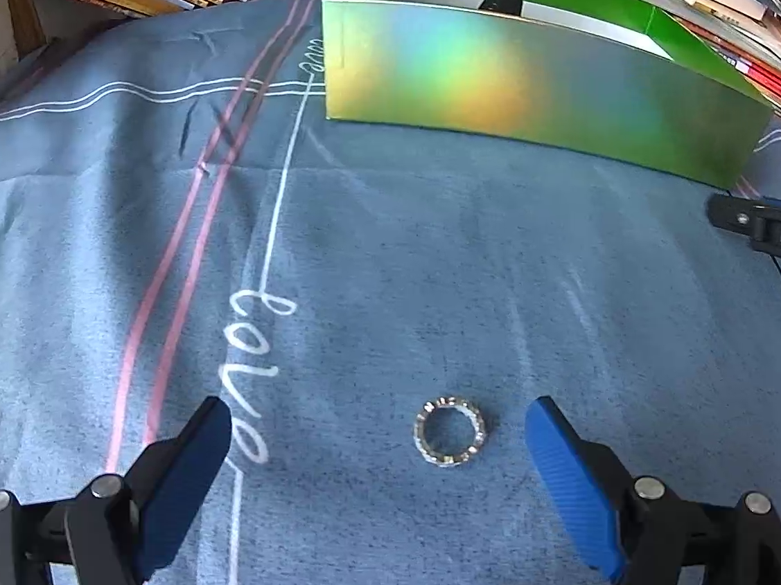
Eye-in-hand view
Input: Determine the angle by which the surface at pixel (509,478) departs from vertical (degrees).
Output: 90
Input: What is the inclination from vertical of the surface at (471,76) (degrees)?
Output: 1
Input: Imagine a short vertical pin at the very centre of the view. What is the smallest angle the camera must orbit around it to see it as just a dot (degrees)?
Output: 36
